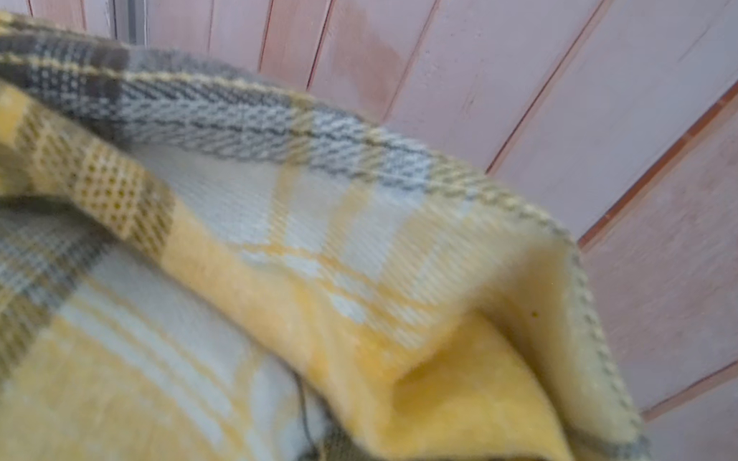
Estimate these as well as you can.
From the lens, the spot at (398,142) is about 0.06 metres away.
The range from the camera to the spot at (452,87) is 0.29 metres.
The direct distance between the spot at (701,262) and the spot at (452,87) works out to 0.13 metres.
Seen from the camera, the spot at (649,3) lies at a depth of 0.23 metres.
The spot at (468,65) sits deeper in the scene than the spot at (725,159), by 0.04 metres.
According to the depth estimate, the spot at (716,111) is 0.23 metres from the camera.
